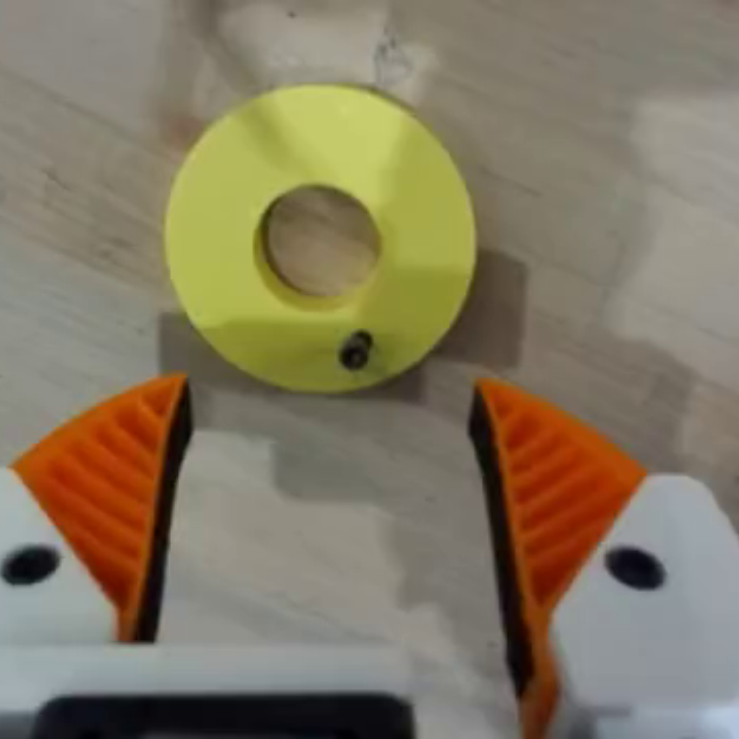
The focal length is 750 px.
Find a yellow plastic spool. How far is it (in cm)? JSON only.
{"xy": [317, 134], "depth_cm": 20.2}
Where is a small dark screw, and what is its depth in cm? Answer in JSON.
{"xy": [354, 356], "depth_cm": 22.1}
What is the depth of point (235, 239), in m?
0.22
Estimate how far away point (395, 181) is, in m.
0.20
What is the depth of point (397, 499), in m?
0.26
